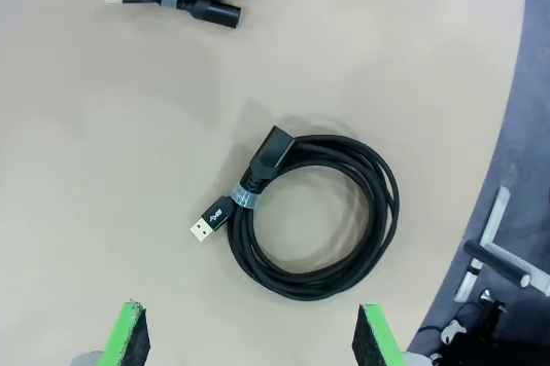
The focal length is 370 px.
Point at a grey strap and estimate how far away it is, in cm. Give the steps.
Position in the image: (244, 198)
Opposite edges: (232, 190), (256, 204)
Size in the image = sqrt((256 - 232)^2 + (204 - 190)^2) = 28 px
True size ≈ 1.8 cm
Distance from the camera = focal length * true size / size in the image = 370 * 1.8 / 28 = 23.8 cm
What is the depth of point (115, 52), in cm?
23.3
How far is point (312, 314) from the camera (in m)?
0.29
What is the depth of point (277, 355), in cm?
30.2
